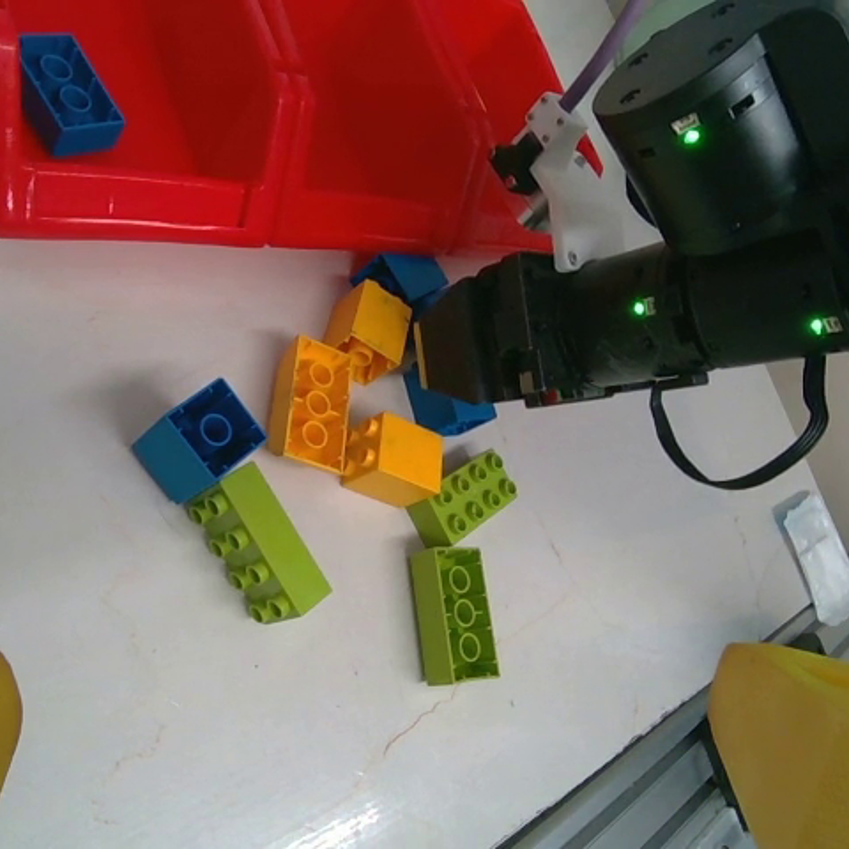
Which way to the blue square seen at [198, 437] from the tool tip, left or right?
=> Left
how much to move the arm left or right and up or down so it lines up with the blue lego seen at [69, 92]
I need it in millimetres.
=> Left by 124 mm and up by 72 mm
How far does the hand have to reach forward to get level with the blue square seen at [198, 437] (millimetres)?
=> Approximately 168 mm
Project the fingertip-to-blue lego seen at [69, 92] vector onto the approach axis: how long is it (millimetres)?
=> Approximately 258 mm
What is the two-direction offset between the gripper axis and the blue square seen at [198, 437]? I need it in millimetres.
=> Left by 61 mm and down by 48 mm
